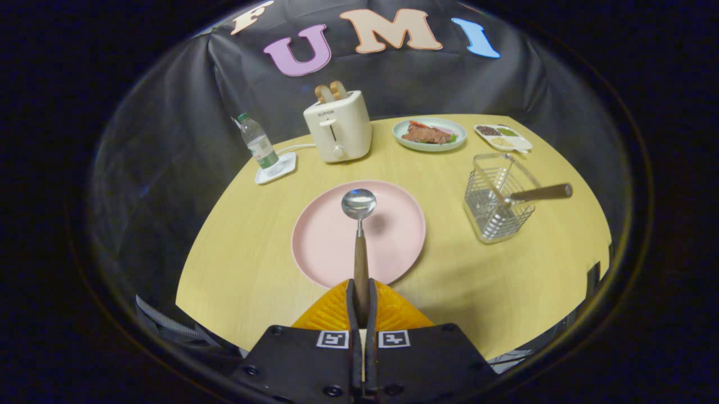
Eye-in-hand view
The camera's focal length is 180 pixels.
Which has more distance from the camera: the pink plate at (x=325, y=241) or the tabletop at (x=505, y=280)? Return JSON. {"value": "pink plate"}
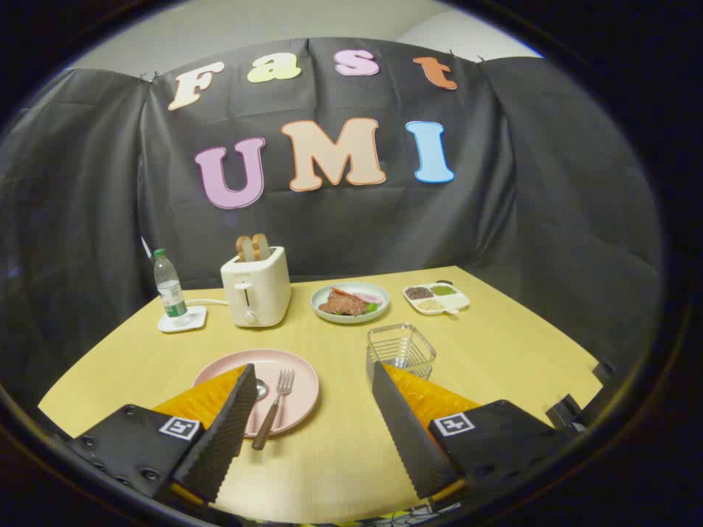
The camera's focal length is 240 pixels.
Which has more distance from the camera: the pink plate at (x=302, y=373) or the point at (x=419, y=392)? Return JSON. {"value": "pink plate at (x=302, y=373)"}
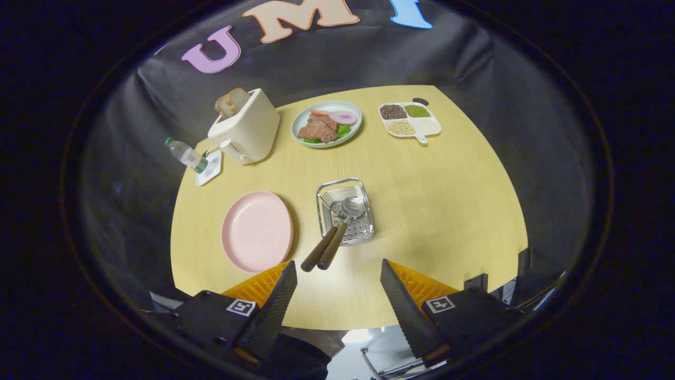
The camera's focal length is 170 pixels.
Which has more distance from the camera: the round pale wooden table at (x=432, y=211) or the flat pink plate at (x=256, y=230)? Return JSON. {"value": "flat pink plate"}
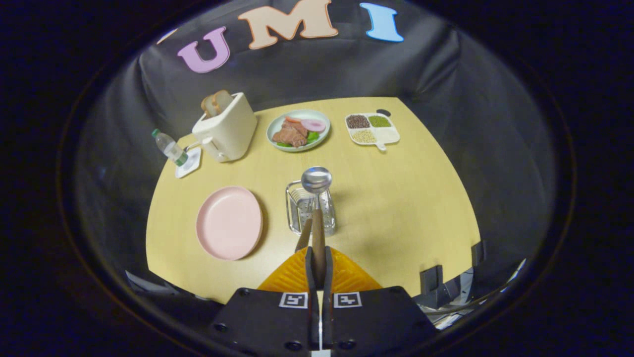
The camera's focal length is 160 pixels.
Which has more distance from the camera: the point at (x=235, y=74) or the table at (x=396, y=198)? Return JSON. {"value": "point at (x=235, y=74)"}
